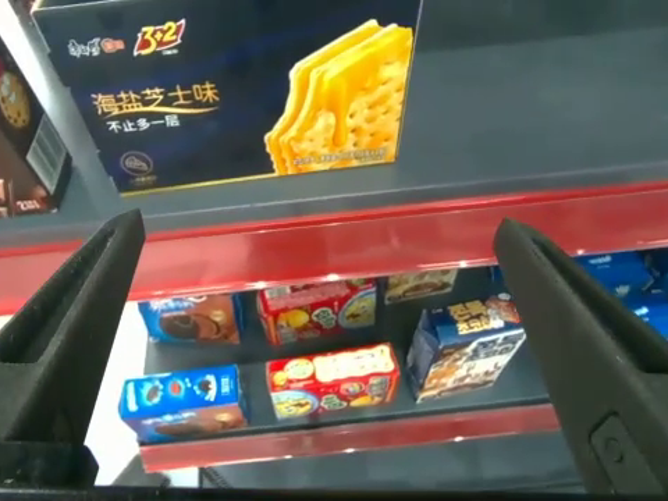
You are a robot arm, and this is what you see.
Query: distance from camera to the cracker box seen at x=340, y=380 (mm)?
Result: 484 mm
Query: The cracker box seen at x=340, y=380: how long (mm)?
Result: 137 mm
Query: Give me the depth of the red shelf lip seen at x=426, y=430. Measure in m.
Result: 0.535 m
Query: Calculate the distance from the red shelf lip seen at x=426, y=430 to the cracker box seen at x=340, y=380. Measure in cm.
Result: 14.1 cm
